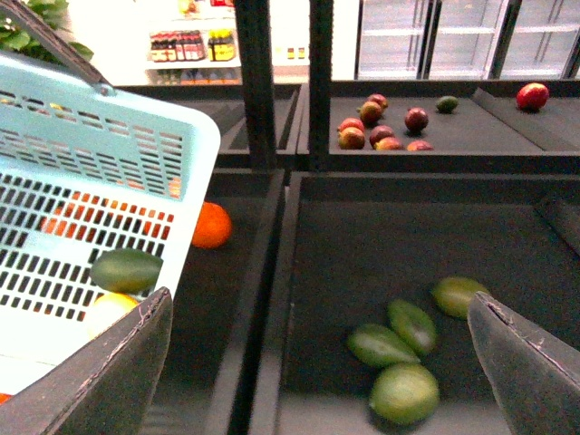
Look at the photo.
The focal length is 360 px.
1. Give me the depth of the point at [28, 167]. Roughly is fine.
around 50cm
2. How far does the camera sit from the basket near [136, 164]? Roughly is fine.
around 46cm
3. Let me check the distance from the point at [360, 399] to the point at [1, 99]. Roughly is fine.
around 54cm
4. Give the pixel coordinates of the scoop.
I can't answer that: there isn't a scoop in the photo.
